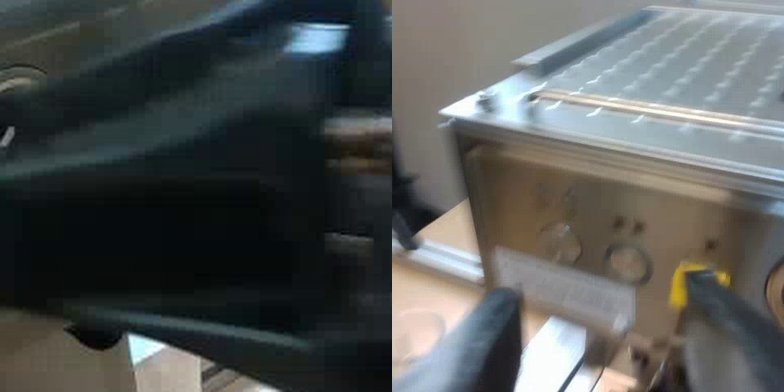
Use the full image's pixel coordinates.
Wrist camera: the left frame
**At what distance from the camera does the spot at (297, 158) appear?**
The spot at (297, 158) sits about 198 millimetres away.

**Let me know the depth of the spot at (194, 56).**
Looks like 241 millimetres.

**please estimate depth for the spot at (343, 205)**
Approximately 197 millimetres.

**farther from camera: the spot at (151, 105) than the spot at (0, 341)?**
No

**Find the distance between the spot at (129, 184) and the spot at (343, 205).**
roughly 33 millimetres

